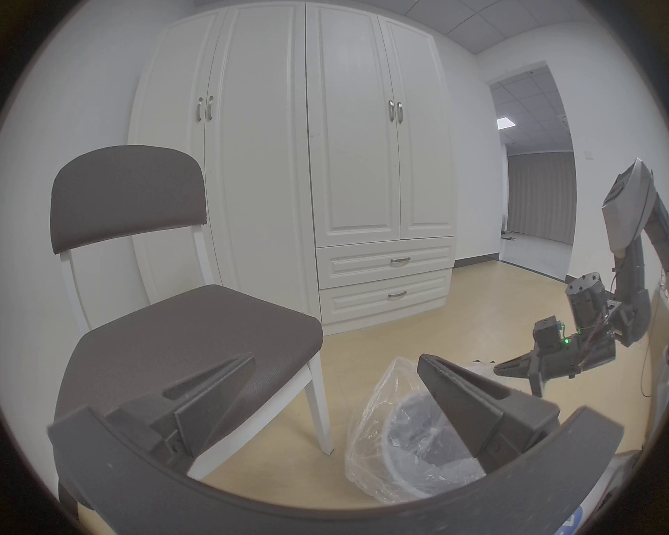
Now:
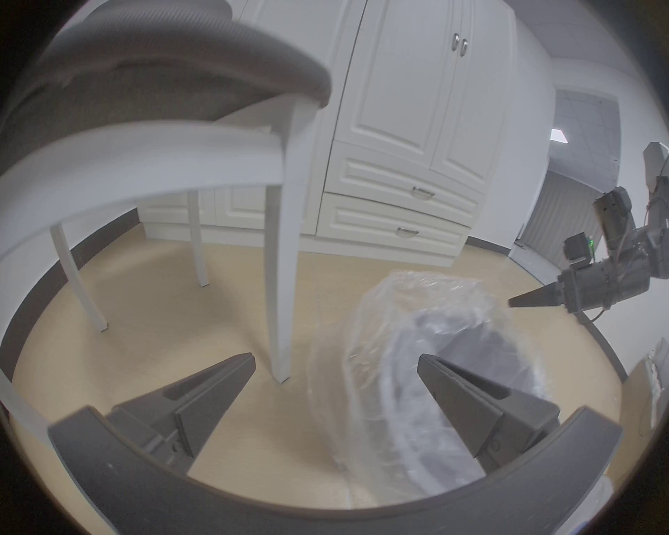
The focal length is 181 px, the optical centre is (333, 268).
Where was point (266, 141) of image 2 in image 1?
[299, 371]
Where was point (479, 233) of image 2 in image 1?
[463, 254]
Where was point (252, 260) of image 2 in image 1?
hidden
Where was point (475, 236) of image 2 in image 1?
[461, 258]
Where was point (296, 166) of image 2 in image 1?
[315, 367]
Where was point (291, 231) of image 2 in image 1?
[320, 389]
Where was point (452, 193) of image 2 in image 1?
[425, 249]
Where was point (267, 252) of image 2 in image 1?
[309, 398]
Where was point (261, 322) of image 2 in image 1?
[301, 413]
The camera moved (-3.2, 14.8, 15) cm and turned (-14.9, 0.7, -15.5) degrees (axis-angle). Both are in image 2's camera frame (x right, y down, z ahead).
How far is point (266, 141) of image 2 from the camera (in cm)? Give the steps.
Same point in image 1: (299, 371)
Lens distortion: too large to triangulate
Estimated depth: about 10.3 cm
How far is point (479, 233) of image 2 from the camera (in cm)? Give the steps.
Same point in image 1: (463, 254)
Lens distortion: too large to triangulate
Estimated depth: about 149.6 cm
